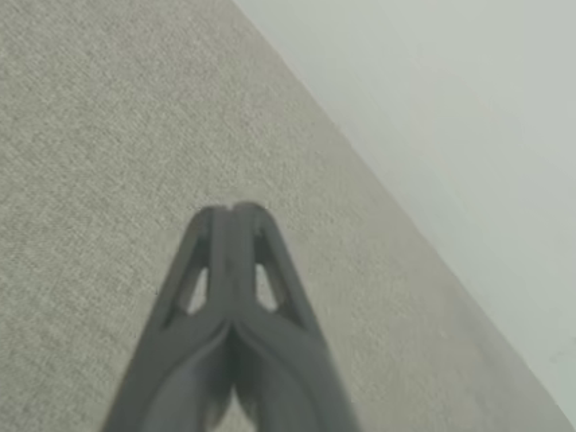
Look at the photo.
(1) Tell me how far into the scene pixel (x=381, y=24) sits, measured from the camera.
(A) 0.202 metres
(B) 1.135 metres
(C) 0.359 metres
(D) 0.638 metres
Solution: (D)
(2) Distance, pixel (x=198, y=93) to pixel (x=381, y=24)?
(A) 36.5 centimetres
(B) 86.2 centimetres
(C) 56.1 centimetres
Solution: (A)
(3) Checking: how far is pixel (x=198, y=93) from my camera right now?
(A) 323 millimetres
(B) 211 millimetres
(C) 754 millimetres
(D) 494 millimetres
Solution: (A)
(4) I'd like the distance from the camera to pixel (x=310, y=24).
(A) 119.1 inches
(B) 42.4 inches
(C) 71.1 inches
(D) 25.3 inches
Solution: (D)
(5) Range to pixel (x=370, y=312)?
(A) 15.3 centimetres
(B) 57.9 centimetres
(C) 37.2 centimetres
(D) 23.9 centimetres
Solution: (C)
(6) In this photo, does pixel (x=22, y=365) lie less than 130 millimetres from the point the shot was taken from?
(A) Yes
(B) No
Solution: (B)
